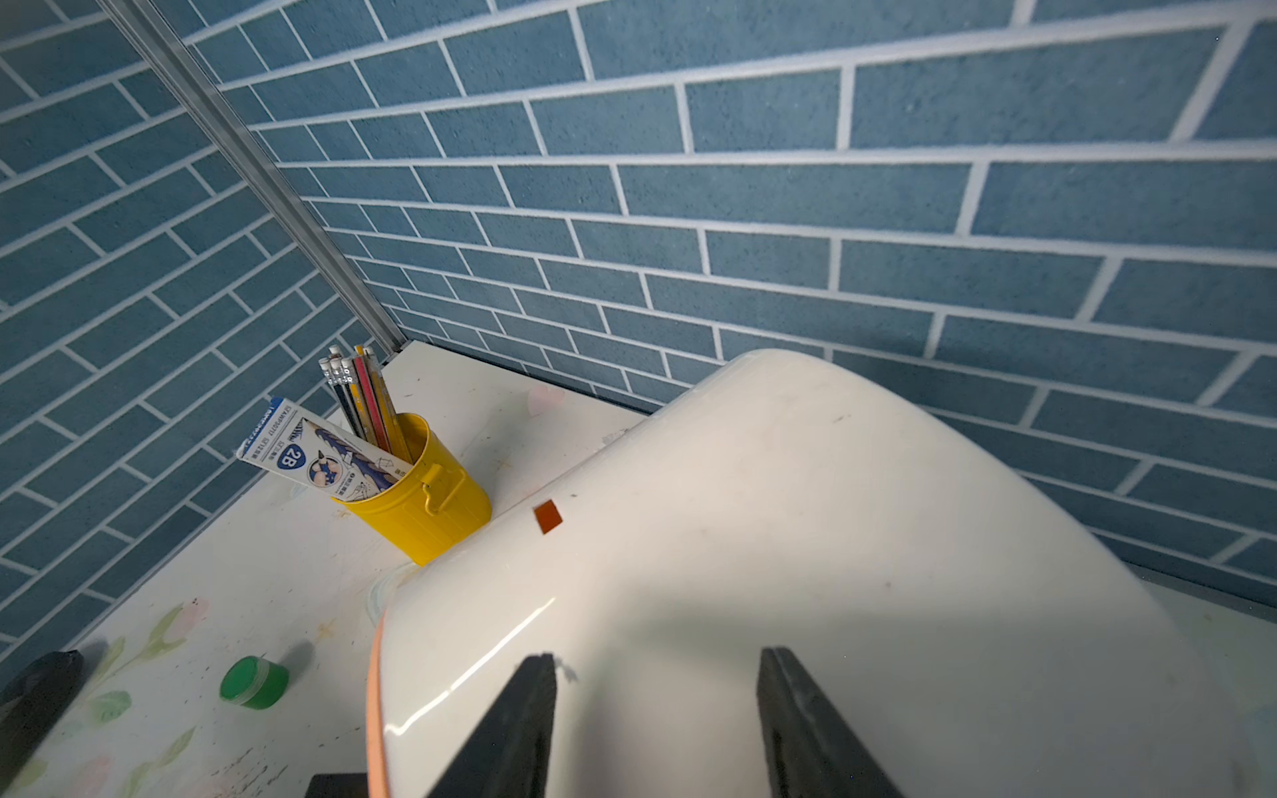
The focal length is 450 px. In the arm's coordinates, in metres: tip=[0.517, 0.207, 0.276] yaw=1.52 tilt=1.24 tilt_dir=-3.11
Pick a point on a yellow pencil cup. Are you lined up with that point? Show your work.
Yellow pencil cup: at (432, 508)
Where the gripper would land, going straight down: (656, 681)
Offset right in the picture ~ -0.236 m
Offset up in the picture ~ 0.184 m
Picture right, in the arm's axes = (cos(yaw), sin(yaw)) = (cos(1.52), sin(1.52)) = (0.051, 0.999)
Picture up, in the arm's axes = (-sin(yaw), cos(yaw)) = (-0.999, 0.051)
Move = offset right * picture right + offset up * picture up = -0.236 * (0.051, 0.999) + 0.184 * (-0.999, 0.051) = (-0.196, -0.226) m
Target = tip + move = (0.517, 0.207) + (-0.196, -0.226) = (0.321, -0.019) m
Length of the move = sqrt((-0.196)**2 + (-0.226)**2) = 0.299 m
Lined up (within 0.02 m)? 0.299 >= 0.02, so no
